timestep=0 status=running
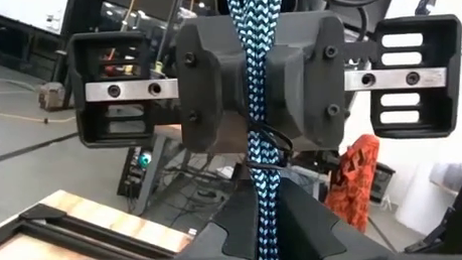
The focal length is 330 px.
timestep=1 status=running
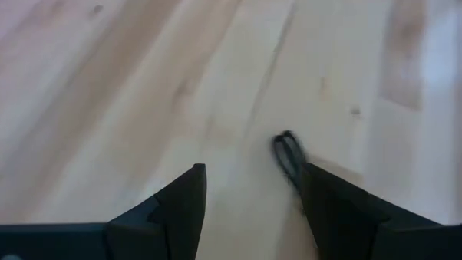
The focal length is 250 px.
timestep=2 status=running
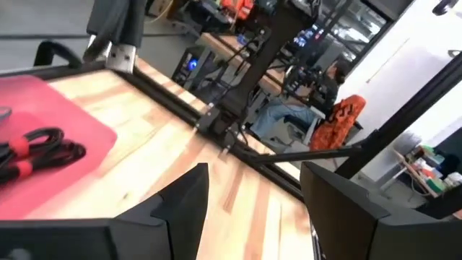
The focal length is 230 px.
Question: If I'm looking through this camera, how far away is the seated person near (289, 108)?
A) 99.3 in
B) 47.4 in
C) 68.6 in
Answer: A) 99.3 in

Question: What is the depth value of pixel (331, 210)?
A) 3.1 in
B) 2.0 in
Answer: A) 3.1 in

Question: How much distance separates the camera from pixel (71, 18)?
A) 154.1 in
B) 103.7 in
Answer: B) 103.7 in

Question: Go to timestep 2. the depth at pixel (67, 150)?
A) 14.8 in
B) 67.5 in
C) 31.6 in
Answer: A) 14.8 in

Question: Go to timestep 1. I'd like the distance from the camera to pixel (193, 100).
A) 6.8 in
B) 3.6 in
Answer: A) 6.8 in

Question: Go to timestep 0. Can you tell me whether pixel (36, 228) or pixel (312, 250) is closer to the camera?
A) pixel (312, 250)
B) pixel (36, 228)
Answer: A) pixel (312, 250)

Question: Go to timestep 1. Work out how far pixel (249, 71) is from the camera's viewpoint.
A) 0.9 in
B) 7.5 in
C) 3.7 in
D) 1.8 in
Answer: B) 7.5 in

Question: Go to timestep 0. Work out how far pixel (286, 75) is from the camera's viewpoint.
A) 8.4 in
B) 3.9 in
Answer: B) 3.9 in

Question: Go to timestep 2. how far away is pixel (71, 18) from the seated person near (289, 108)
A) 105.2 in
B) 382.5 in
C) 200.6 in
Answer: A) 105.2 in

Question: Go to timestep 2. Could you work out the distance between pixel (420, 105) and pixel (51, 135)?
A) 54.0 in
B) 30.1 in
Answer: B) 30.1 in

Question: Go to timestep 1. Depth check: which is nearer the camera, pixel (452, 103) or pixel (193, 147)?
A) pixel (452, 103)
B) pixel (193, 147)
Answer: B) pixel (193, 147)

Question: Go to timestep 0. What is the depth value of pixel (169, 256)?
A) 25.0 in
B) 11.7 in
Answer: A) 25.0 in

